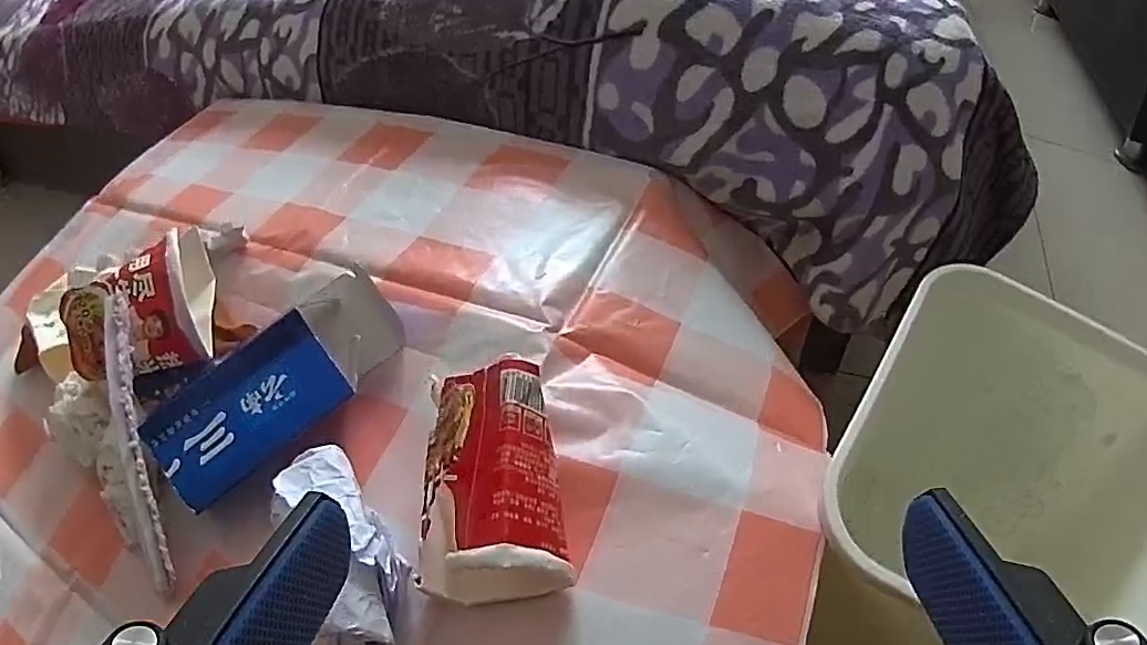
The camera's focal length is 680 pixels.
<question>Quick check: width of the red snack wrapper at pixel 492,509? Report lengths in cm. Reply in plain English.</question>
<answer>My estimate is 5.2 cm.</answer>
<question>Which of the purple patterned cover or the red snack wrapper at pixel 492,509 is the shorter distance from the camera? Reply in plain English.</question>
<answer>The closer one is the red snack wrapper.</answer>
